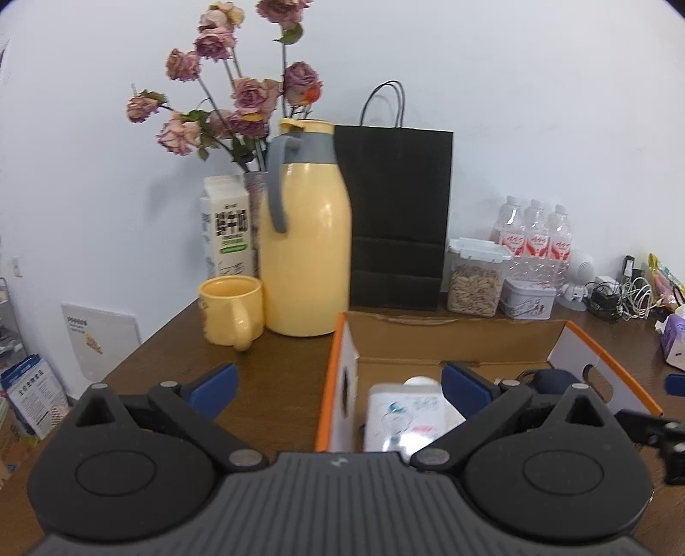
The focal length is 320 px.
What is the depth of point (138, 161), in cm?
66.4
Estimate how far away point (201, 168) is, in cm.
65.7
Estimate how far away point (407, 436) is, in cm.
21.3
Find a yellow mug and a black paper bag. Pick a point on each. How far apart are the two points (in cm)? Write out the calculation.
Yellow mug: at (231, 307), depth ≈ 40.3 cm
Black paper bag: at (396, 170), depth ≈ 51.8 cm
Offset in the image plane ≈ 32.8 cm
Depth offset = 51.8 − 40.3 = 11.5 cm
Total distance = √(offset in the image plane² + depth offset²) = √(32.8² + 11.5²) = 34.8 cm
